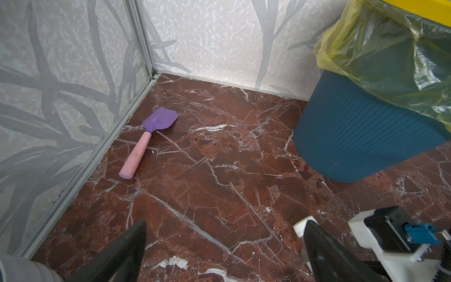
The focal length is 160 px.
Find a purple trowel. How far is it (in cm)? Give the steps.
Location: (163, 116)
Opposite edges: (119, 174), (168, 109)
Span in the image = √((168 − 119)² + (174 − 109)²) = 81 px
Real span ≈ 19.4 cm
Distance from the camera = focal length × real span ÷ span in the image = 160 × 19.4 ÷ 81 = 38.3 cm
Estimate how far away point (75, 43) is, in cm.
32.7
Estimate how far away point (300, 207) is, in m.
0.33
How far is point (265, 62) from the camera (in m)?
0.51
